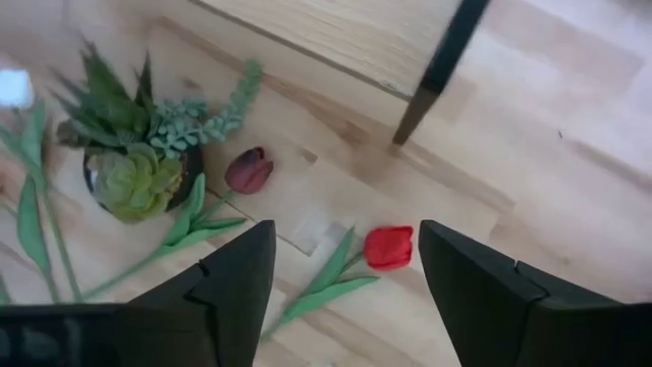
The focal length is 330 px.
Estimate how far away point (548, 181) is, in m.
0.297
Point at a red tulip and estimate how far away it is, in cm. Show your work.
Location: (388, 246)
Endpoints: (363, 248), (412, 248)
Size in the image = 412 − 363 = 49 px
Physical size ≈ 4.5 cm
Depth = focal length × physical size / size in the image = 330 × 4.5 / 49 = 30.3 cm
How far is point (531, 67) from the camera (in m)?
0.300
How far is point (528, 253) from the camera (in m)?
0.299
